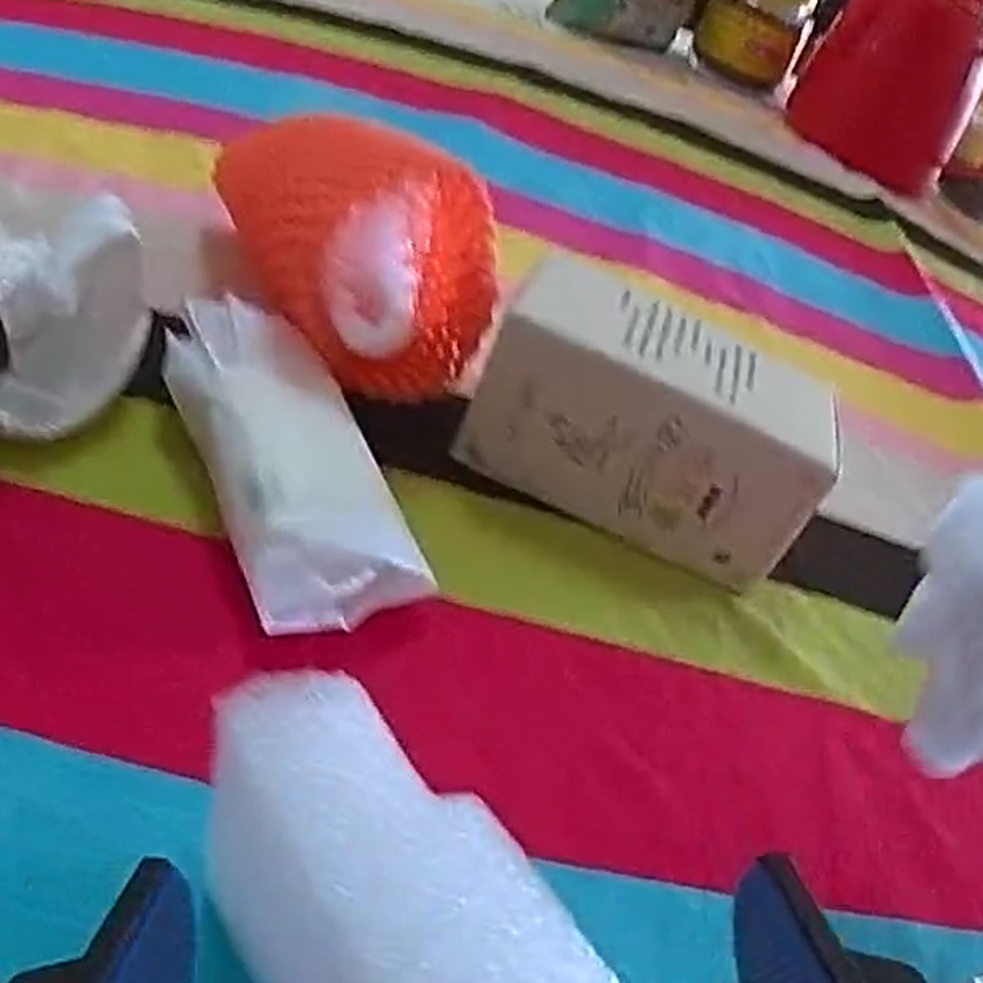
- If the camera swivels sideways, in which direction, right or left, does the white packet seen at 298,475 get centred before it is lost?
- left
- Dragging the beige carton seen at 649,419 to the left in the image: away from the centre or toward the centre?
- toward the centre
